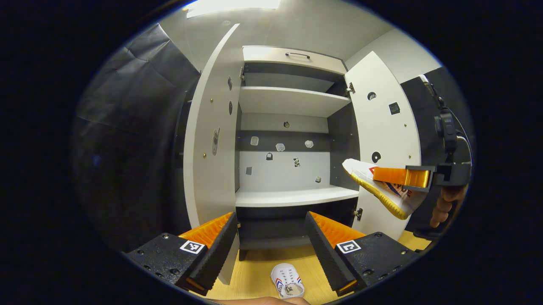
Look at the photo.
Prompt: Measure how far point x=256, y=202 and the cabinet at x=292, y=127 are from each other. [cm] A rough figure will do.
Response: about 46 cm

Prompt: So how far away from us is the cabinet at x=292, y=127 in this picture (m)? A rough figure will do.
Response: about 0.68 m

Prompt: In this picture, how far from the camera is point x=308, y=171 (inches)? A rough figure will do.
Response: about 27 in

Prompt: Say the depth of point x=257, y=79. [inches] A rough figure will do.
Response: about 22 in

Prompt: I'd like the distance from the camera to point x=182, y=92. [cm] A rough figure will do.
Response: about 65 cm

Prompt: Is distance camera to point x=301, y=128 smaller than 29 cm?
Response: no

